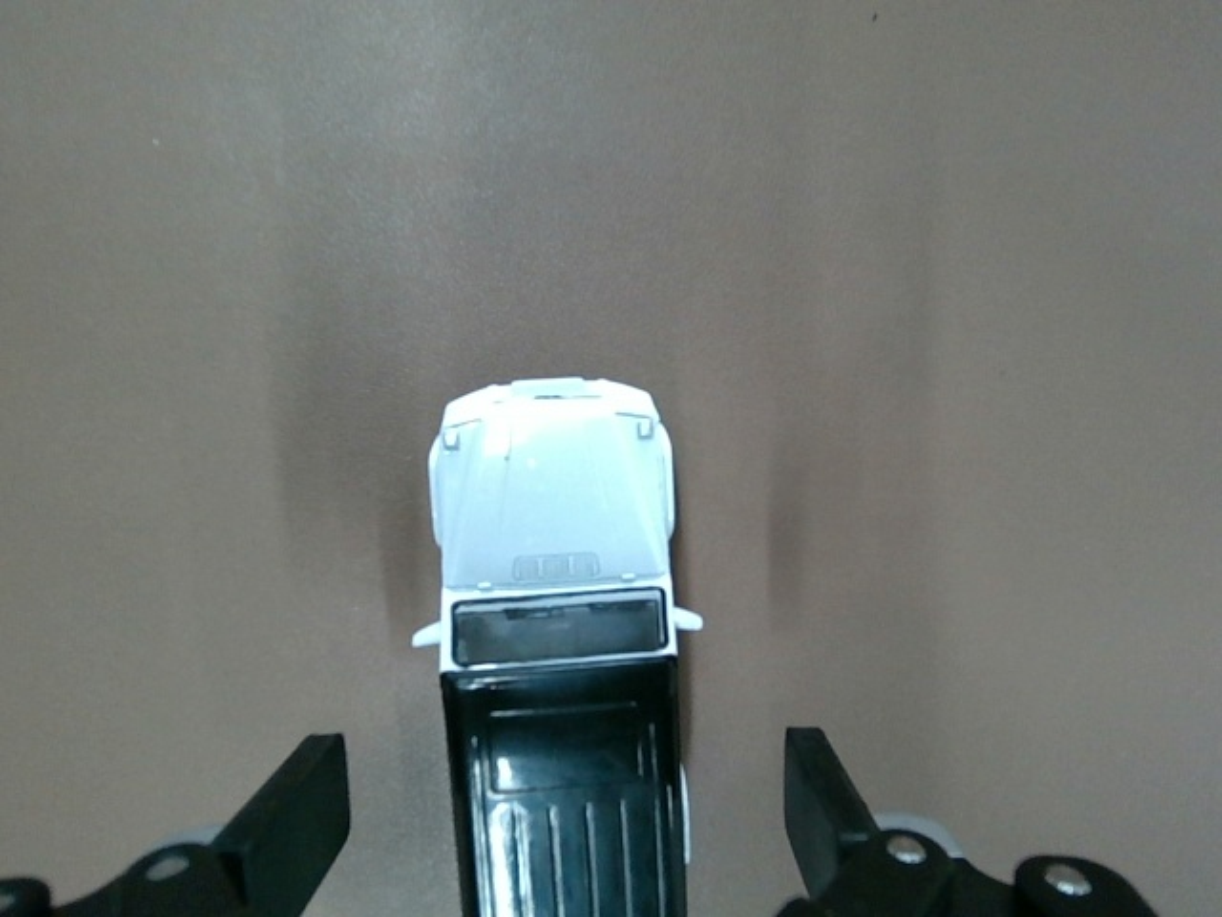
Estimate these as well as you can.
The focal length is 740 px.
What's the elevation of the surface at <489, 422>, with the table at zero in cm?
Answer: Around 2.4 centimetres.
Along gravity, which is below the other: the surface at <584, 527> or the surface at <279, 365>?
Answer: The surface at <279, 365>.
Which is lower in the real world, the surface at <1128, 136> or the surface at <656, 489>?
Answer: The surface at <1128, 136>.
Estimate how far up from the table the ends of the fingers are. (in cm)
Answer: Around 2.2 centimetres.
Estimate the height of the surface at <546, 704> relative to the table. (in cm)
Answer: Around 4.5 centimetres.
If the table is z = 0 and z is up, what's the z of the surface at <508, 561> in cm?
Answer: Around 3.0 centimetres.
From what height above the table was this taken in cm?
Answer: Around 17.9 centimetres.
